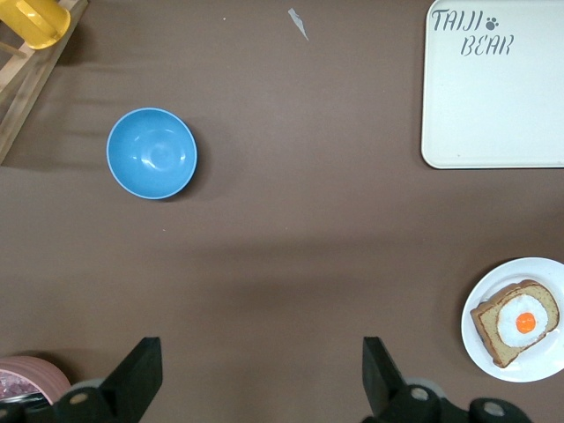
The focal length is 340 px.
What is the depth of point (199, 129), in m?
0.55
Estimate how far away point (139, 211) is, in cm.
56.6
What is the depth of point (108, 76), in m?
0.54
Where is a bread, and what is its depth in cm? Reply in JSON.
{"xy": [486, 313], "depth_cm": 55.3}
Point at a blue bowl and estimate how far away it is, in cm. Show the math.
Location: (152, 152)
Edges: (152, 107), (152, 198)
Span in pixels = 198 - 107 = 91 px
Physical span ≈ 13.4 cm
Depth = focal length · physical span / span in pixels = 340 · 13.4 / 91 = 50.1 cm
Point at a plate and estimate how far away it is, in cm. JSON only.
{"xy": [539, 361], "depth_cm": 58.7}
